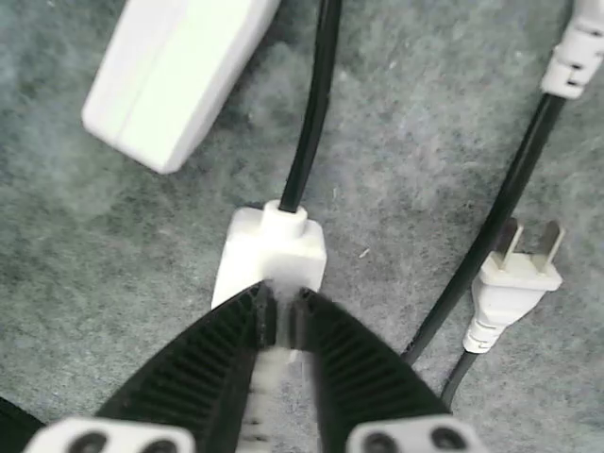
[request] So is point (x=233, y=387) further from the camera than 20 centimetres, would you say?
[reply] no
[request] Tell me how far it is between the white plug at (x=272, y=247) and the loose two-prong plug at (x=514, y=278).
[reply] approximately 7.1 centimetres
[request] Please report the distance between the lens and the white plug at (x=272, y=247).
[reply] approximately 11.7 centimetres
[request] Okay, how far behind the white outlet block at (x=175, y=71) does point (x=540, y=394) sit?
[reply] approximately 8.8 centimetres
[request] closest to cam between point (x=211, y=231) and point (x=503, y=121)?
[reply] point (x=503, y=121)
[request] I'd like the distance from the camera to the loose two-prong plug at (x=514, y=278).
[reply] approximately 12.4 centimetres
